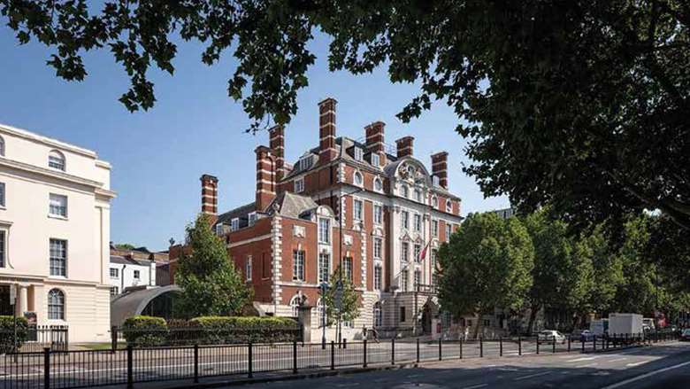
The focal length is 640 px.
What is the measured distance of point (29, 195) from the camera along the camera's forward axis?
38844 millimetres

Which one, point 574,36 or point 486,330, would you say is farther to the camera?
point 486,330

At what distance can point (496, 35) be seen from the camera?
9.14 m

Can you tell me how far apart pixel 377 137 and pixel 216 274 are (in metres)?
32.2

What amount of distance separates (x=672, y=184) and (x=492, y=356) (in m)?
16.2

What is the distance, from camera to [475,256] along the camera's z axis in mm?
55406

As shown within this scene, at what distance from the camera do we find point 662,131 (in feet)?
50.5

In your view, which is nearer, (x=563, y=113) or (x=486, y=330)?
(x=563, y=113)

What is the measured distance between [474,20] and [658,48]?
767 centimetres

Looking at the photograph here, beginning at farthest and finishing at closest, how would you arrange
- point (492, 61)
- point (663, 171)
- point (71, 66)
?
point (663, 171) → point (492, 61) → point (71, 66)

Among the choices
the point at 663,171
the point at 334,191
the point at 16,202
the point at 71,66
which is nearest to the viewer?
the point at 71,66

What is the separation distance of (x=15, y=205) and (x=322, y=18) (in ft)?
115

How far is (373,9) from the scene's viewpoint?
878cm

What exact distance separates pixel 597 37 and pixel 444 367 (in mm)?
16586

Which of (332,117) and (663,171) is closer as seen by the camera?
(663,171)

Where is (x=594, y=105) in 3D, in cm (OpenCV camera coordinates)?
(549, -197, 1412)

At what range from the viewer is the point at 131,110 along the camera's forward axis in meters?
9.49

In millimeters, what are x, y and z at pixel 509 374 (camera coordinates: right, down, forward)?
(5877, 6431, 22953)

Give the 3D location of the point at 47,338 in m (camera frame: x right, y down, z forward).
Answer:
(-17.19, 8.27, 37.00)

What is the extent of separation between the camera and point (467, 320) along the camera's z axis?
68375 millimetres

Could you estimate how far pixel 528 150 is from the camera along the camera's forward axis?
12.0 m

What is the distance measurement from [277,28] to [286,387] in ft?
37.5

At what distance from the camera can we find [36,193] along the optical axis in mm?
39312
